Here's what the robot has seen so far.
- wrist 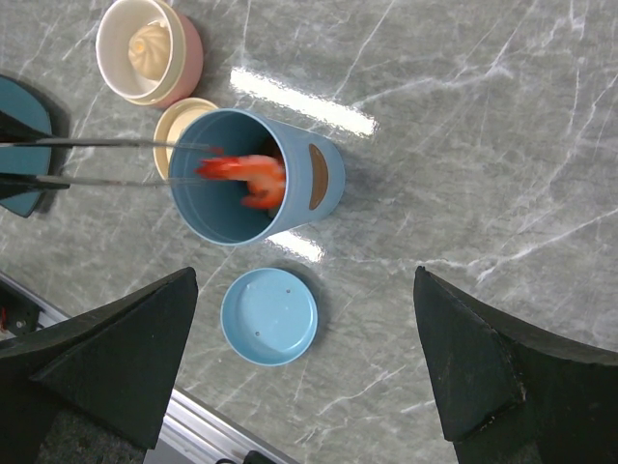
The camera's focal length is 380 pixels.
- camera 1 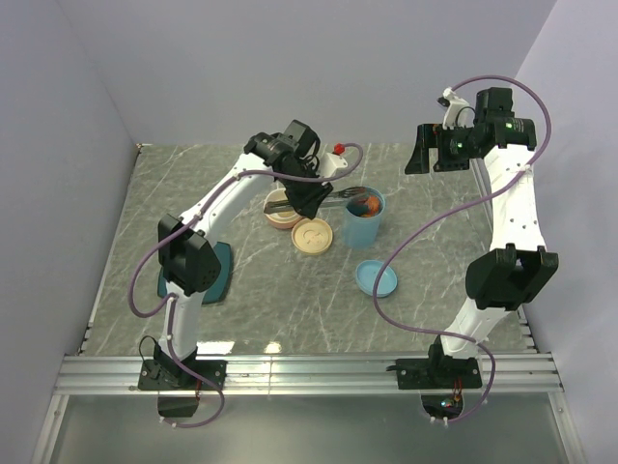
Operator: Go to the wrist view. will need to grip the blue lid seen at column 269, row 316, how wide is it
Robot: 11.1 cm
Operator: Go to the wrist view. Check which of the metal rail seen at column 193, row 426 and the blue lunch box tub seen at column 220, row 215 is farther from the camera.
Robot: the metal rail
